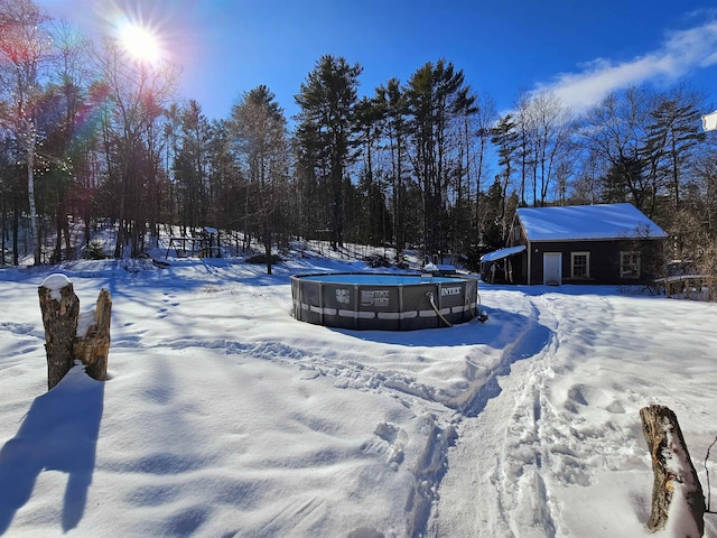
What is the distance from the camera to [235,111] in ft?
75.3

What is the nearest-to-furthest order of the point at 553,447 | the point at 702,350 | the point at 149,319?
the point at 553,447
the point at 702,350
the point at 149,319

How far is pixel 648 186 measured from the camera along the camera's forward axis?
27.3 meters

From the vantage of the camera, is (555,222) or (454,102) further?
(454,102)

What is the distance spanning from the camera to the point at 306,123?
28.1 metres

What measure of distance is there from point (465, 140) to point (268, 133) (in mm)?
17950

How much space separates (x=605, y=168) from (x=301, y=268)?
27404mm

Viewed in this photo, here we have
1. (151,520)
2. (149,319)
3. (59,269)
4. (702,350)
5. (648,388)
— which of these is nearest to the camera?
(151,520)

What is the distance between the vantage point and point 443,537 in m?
2.17

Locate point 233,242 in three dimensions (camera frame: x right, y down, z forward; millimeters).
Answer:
(-10705, -2256, 29500)

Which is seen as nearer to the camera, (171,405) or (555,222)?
(171,405)

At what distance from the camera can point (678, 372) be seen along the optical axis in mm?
5012

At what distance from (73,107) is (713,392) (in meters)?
28.0

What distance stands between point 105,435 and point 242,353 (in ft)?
8.36

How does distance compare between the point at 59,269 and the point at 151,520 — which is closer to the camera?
the point at 151,520

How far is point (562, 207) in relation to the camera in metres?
21.3

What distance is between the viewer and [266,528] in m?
2.05

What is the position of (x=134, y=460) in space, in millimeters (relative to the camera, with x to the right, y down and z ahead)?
(-1641, 1402, 2527)

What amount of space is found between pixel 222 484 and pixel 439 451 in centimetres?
183

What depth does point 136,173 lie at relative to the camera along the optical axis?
71.9ft

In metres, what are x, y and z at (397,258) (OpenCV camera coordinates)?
(2.91, -0.80, 25.91)

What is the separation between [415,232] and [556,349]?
2720 cm

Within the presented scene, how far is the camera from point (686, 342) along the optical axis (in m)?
6.38
